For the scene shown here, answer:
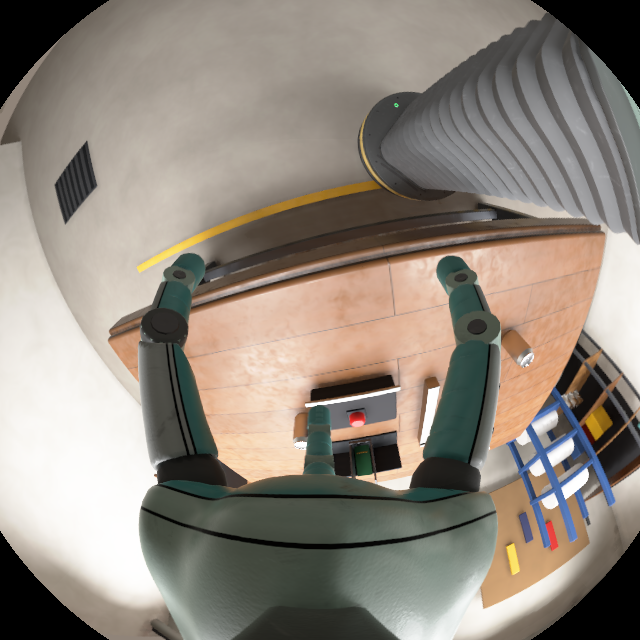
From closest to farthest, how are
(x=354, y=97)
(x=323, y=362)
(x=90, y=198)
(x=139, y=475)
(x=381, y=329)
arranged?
(x=381, y=329)
(x=323, y=362)
(x=354, y=97)
(x=90, y=198)
(x=139, y=475)

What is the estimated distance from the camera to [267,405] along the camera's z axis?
0.706 metres

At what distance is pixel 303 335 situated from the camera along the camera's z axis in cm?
54.9

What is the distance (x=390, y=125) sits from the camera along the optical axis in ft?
2.311

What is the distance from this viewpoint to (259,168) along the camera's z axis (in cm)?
102.0

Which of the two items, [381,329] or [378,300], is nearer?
[378,300]

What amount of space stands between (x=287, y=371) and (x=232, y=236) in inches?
38.32

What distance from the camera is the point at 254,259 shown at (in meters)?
1.105

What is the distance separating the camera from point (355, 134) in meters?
0.917

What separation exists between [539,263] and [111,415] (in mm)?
3626

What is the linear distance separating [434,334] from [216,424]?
2.775 feet

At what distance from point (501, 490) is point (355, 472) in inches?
98.21

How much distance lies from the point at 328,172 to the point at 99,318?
240.6 cm

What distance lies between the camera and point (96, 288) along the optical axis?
1372 millimetres

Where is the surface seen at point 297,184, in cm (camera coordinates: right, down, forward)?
(-11.9, -71.7, 107.6)

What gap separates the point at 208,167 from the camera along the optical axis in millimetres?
992

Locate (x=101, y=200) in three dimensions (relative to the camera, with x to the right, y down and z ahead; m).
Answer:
(-1.609, -0.880, 0.985)

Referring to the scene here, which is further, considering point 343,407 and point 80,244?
point 80,244

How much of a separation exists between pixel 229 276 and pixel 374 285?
374 millimetres

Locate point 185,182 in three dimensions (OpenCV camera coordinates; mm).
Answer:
(-788, -805, 1025)

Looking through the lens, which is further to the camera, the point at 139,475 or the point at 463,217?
the point at 139,475

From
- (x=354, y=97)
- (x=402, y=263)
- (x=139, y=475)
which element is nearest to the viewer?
(x=402, y=263)

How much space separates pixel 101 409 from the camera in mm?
1673
